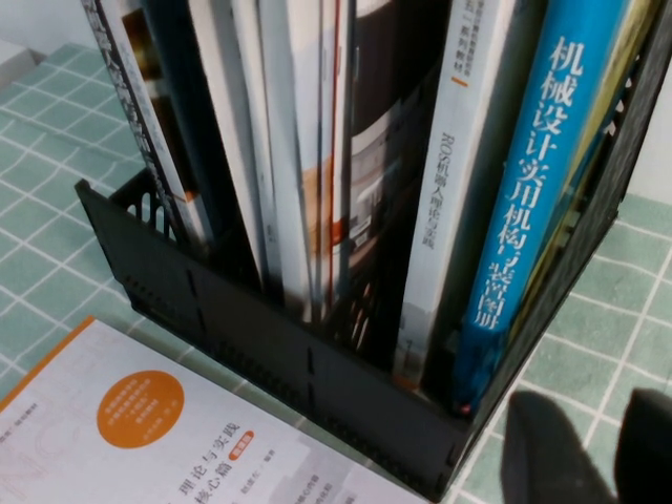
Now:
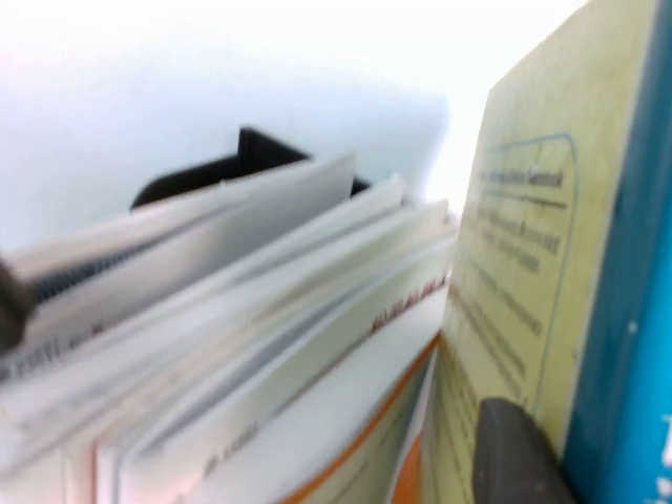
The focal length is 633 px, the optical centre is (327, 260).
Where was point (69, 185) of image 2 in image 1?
out of view
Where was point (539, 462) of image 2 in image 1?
on the gripper
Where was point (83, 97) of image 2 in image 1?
out of view
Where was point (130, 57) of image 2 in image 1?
out of view
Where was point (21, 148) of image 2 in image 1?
out of view
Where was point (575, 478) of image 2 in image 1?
on the gripper
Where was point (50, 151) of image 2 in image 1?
out of view
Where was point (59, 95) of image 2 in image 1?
out of view
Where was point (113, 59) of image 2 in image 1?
out of view
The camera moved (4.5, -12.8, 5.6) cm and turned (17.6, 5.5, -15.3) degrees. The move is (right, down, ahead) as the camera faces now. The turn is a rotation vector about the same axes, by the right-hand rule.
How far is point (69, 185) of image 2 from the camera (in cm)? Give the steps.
In image 1: out of view, so can't triangulate
Depth by eye ≈ 53.2 cm
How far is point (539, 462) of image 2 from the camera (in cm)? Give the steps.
In image 1: it moves with the camera, so can't triangulate
Depth by eye ≈ 8.5 cm
